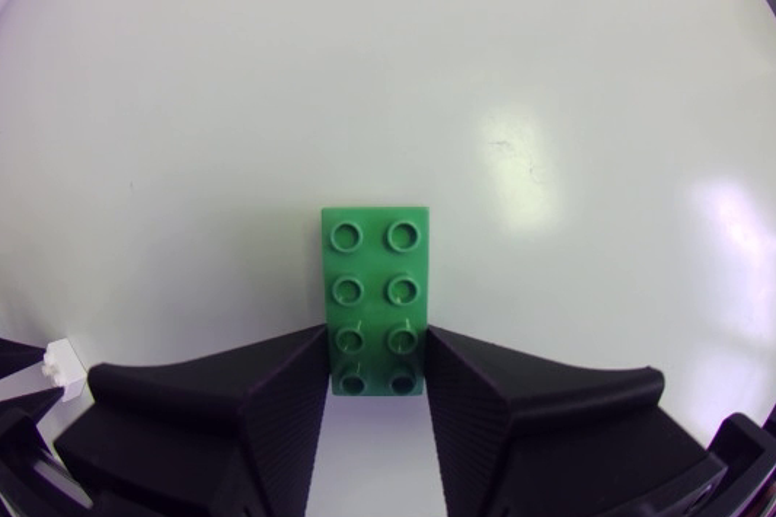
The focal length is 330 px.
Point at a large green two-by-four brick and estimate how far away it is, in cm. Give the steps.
Pixel: (377, 293)
Opposite edges: (325, 301), (427, 301)
Size in pixels = 427 - 325 = 102 px
Real size ~ 3.3 cm
Distance = focal length * real size / size in pixels = 330 * 3.3 / 102 = 10.7 cm
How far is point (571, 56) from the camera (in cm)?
11.3
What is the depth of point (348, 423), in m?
0.13
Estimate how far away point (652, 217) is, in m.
0.11
